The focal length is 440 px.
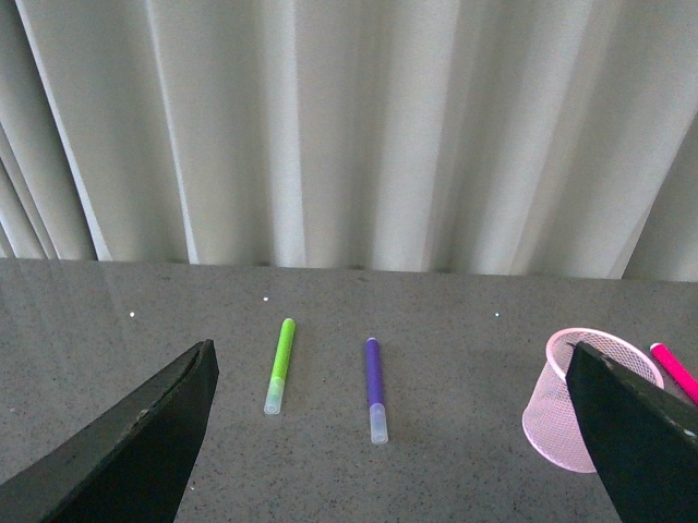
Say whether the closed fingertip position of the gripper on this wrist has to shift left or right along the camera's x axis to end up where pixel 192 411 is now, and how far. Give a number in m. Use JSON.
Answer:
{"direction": "left", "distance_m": 0.040}

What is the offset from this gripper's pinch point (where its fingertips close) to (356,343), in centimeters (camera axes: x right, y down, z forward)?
(0.0, 6.9, 41.6)

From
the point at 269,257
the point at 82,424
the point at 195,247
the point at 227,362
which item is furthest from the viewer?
the point at 269,257

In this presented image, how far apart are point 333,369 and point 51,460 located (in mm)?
426

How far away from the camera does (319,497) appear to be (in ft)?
1.173

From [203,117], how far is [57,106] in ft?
0.536

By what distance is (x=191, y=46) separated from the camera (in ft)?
1.600

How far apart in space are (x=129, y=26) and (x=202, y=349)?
1.809 feet

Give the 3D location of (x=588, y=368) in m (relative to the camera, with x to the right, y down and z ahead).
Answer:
(0.051, 0.022, 0.093)

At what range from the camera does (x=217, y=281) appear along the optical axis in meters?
0.619

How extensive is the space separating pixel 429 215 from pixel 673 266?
0.414m

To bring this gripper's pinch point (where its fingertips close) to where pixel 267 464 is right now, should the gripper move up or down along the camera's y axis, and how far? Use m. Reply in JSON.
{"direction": "down", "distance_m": 0.151}

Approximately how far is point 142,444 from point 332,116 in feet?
1.691

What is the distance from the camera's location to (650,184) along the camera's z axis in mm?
578

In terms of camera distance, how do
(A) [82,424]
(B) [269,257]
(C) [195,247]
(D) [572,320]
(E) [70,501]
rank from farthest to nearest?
(B) [269,257] > (C) [195,247] > (D) [572,320] > (A) [82,424] > (E) [70,501]

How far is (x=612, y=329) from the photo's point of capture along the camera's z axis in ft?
1.853

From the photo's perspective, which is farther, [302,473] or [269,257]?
[269,257]

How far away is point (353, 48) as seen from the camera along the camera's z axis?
0.502m

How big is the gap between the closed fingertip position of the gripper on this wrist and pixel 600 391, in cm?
4.5

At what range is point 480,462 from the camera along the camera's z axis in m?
0.393

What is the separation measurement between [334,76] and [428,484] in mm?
443

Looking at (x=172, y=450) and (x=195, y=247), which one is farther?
(x=195, y=247)

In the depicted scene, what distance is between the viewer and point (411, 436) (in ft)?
1.352

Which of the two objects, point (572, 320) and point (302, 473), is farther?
point (572, 320)

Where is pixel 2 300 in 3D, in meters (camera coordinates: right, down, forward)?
(-0.452, 0.042, 0.562)

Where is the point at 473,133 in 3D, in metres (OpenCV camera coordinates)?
(0.169, -0.182, 0.587)

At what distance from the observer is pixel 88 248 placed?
65.1 centimetres
